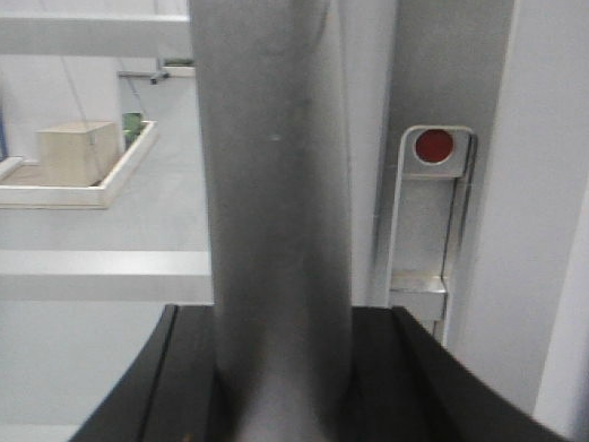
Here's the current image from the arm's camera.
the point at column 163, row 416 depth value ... 7.6 cm
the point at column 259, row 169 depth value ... 7.9 cm
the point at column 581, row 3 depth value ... 18.0 cm
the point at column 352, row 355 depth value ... 9.1 cm
